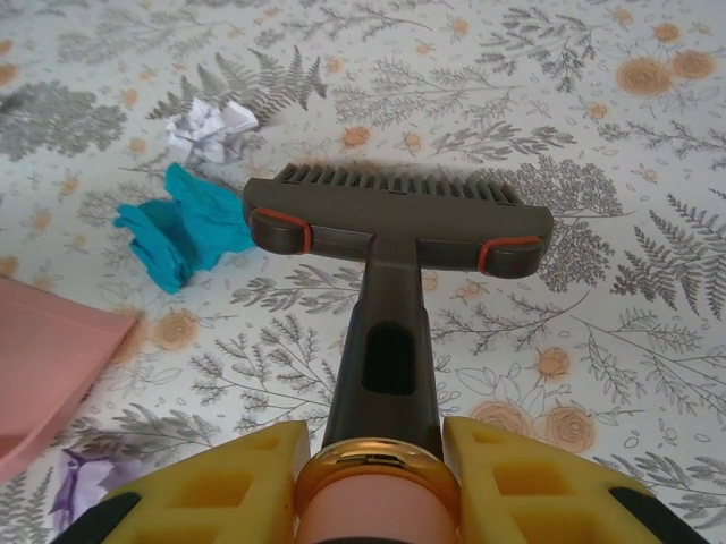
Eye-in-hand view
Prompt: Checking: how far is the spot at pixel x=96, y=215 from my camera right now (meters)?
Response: It's roughly 0.345 m from the lens.

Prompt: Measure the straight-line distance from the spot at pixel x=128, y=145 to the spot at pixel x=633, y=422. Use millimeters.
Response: That's roughly 422 mm.

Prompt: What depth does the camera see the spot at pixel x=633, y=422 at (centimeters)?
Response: Estimated at 25.7 cm.

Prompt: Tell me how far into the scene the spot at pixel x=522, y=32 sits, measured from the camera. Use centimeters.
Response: I'd say 38.1 cm.

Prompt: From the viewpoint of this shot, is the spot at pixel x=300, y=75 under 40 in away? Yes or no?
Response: Yes.

